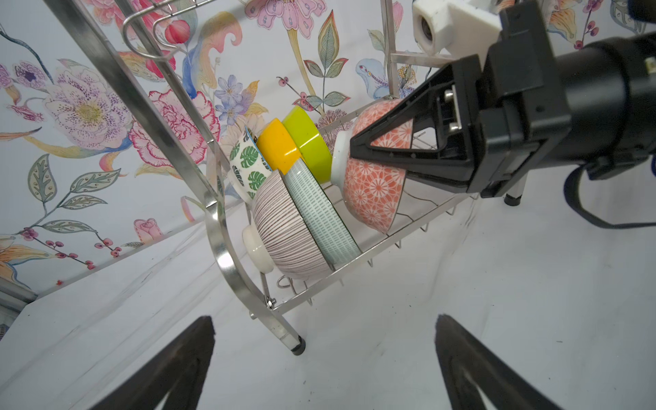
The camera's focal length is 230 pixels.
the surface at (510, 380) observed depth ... 0.06 m
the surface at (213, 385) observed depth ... 0.25 m
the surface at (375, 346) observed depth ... 0.23 m
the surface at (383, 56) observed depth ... 0.48 m
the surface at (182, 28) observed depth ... 0.36 m
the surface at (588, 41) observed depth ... 0.44 m
